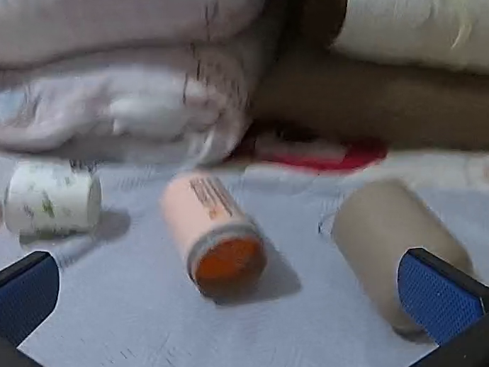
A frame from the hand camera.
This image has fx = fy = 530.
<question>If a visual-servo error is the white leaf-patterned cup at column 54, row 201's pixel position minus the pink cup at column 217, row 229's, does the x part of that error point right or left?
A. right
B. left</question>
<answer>B</answer>
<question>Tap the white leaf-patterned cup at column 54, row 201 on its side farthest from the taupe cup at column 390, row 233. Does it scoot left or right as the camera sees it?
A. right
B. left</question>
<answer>A</answer>
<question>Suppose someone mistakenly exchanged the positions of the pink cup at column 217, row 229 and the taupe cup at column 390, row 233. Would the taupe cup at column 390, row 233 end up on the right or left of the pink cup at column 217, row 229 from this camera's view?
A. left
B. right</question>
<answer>A</answer>
